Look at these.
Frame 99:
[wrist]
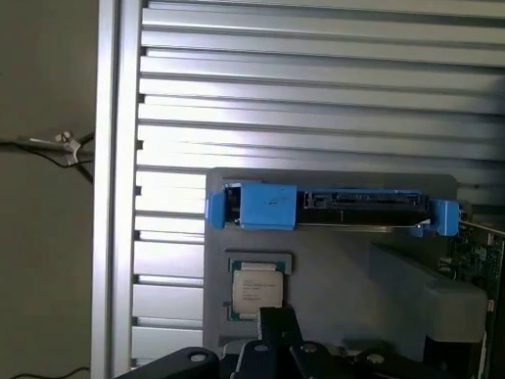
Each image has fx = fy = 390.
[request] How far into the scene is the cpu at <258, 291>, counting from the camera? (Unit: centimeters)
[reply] 31.4 centimeters
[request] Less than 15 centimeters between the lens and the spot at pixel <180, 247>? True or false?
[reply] False
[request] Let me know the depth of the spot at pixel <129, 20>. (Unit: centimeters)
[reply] 32.6 centimeters
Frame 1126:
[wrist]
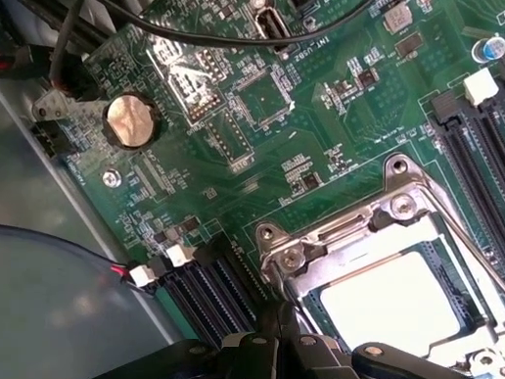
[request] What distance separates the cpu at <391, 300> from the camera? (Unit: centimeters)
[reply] 14.6 centimeters
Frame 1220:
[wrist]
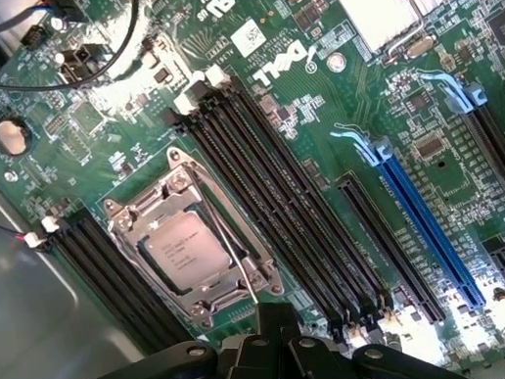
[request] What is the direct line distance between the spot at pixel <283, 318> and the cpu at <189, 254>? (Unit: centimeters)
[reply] 9.8 centimeters
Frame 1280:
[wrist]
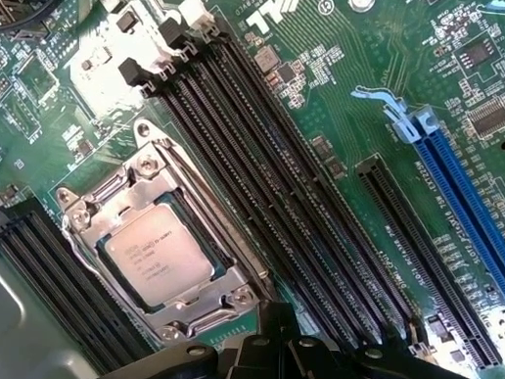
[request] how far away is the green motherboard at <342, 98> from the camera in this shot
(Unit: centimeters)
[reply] 13.8 centimeters
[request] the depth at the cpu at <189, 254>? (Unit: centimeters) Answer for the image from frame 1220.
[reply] 21.9 centimeters
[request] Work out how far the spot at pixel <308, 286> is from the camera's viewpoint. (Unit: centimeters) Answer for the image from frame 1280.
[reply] 15.8 centimeters
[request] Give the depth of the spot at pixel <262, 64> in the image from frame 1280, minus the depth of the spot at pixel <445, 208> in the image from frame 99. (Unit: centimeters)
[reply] -3.4 centimeters
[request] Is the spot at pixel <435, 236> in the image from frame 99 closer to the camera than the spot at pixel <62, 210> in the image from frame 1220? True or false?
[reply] False
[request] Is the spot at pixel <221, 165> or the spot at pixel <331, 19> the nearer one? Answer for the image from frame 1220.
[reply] The spot at pixel <331, 19>
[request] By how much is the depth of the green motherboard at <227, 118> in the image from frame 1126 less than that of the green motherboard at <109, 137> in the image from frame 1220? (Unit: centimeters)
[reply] 6.7 centimeters
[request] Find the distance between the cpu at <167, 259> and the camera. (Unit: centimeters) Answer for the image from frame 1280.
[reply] 16.7 centimeters
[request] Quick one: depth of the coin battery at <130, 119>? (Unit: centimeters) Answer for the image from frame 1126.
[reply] 15.2 centimeters
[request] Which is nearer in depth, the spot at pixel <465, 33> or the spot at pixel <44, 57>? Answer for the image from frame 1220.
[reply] The spot at pixel <465, 33>
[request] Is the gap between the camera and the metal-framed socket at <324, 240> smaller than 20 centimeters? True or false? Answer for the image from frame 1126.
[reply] True
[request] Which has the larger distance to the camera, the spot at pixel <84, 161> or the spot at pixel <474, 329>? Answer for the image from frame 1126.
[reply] The spot at pixel <84, 161>
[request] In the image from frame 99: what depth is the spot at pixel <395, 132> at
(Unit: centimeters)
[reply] 33.3 centimeters
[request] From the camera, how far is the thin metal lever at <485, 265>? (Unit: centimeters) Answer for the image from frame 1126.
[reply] 14.0 centimeters
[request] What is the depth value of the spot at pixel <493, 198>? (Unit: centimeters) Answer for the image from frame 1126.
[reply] 13.4 centimeters
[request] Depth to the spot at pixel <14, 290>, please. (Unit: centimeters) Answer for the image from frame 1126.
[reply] 12.3 centimeters
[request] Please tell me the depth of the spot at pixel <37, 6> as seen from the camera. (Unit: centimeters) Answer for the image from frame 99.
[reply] 110.7 centimeters
